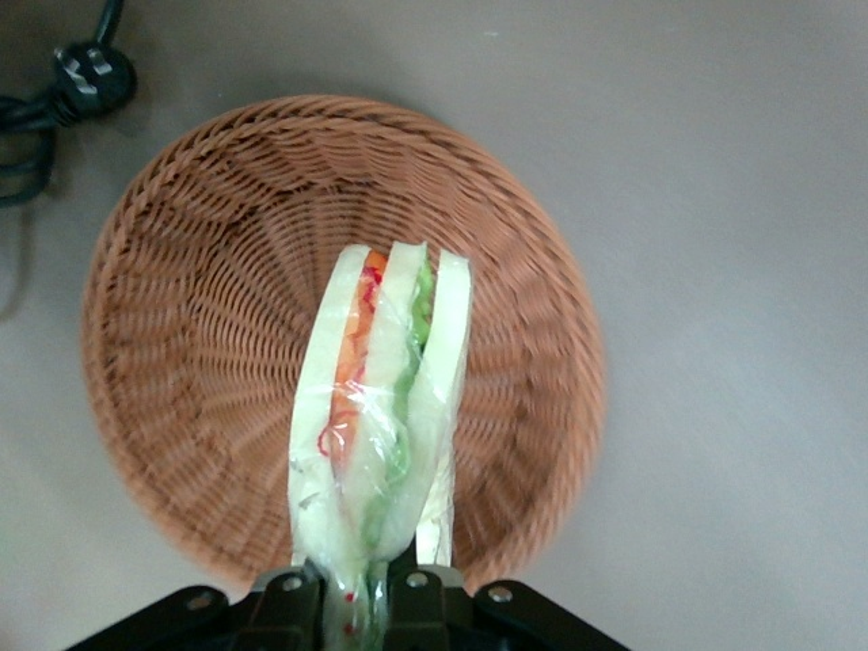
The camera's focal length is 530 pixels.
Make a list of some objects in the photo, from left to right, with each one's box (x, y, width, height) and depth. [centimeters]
- black power plug: [0, 0, 137, 209]; 29.7 cm
- brown wicker basket: [83, 96, 521, 493]; 30.9 cm

